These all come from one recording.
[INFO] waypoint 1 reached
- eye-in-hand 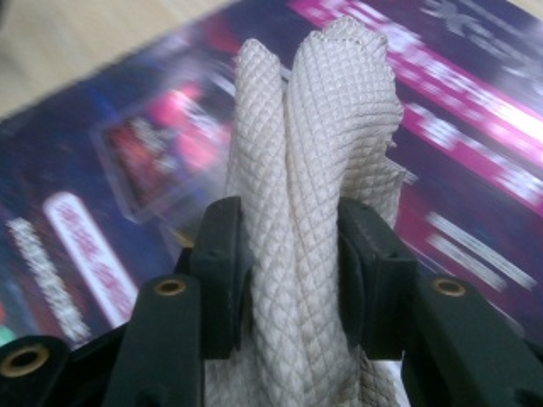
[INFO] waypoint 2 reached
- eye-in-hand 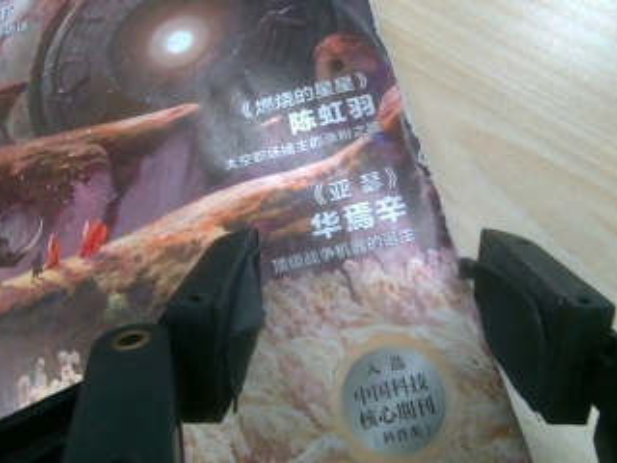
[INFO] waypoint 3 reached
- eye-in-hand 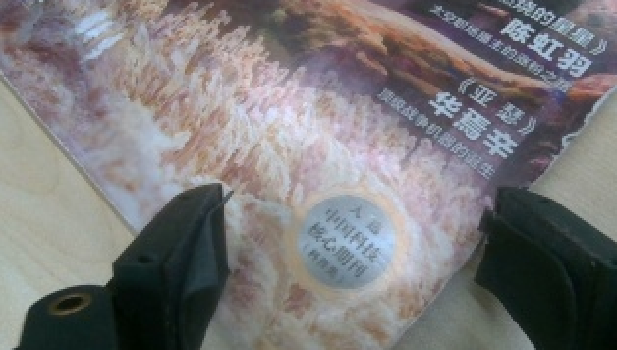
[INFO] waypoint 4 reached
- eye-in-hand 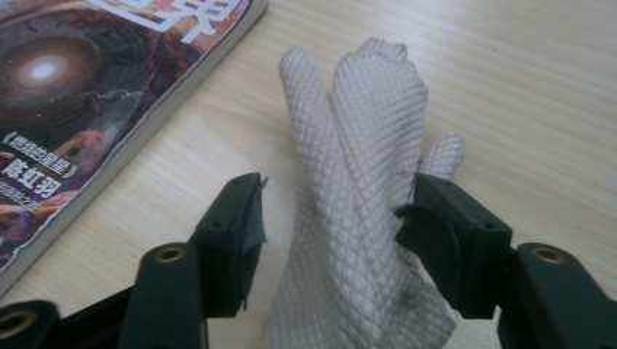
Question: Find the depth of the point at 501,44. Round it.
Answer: Depth: 19 cm.

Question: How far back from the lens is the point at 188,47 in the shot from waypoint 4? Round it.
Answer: 16 cm from the camera.

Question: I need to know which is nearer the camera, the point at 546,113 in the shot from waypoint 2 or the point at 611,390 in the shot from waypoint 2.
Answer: The point at 611,390 in the shot from waypoint 2.

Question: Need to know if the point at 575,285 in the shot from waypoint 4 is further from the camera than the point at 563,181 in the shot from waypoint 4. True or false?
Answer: False

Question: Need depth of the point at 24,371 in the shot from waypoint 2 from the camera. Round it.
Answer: I'd say 11 cm.

